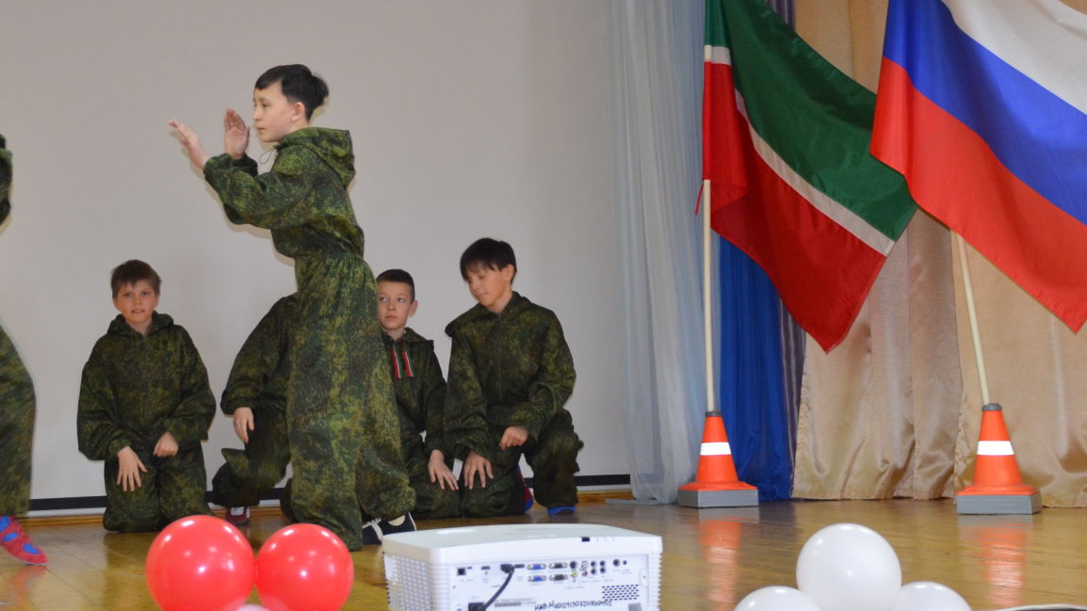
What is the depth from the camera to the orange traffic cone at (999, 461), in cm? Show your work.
Opposite edges: (997, 403), (997, 515)
Real size across the line of sight ≈ 38.0 cm
Size in pixels = 515 − 403 = 112 px
Focal length ≈ 1530 px
Depth = focal length × real size ÷ size in pixels = 1530 × 38.0 ÷ 112 = 519.1 cm
